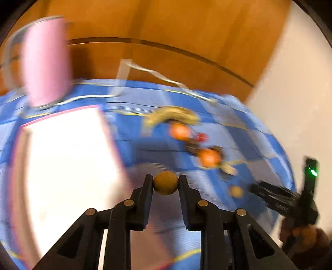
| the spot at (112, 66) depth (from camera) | 37.1 centimeters |
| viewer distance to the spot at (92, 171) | 17.1 centimeters |
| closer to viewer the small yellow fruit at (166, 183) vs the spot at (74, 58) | The small yellow fruit at (166, 183) |
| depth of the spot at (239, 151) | 33.9 centimeters |
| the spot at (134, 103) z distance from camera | 32.8 centimeters |
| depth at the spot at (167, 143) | 27.0 centimeters |
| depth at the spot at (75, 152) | 18.0 centimeters |
